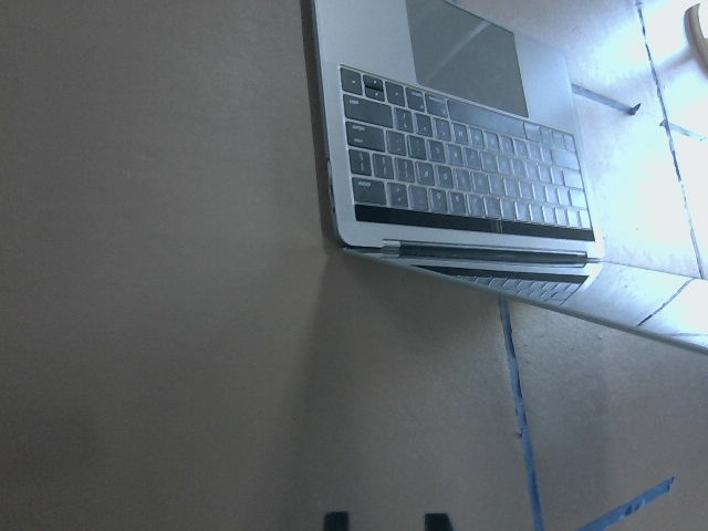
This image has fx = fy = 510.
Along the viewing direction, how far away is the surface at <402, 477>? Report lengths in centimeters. about 30.3 cm
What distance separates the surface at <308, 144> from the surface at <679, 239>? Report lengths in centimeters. about 52.0 cm
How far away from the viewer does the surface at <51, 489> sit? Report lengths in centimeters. about 20.1 cm
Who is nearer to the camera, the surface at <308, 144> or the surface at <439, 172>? the surface at <308, 144>
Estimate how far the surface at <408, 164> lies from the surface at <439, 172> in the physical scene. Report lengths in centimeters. about 3.0 cm
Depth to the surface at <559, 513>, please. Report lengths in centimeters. about 37.9 cm
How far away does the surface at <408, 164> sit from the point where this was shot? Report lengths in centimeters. about 35.1 cm
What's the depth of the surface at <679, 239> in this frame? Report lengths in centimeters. about 61.8 cm
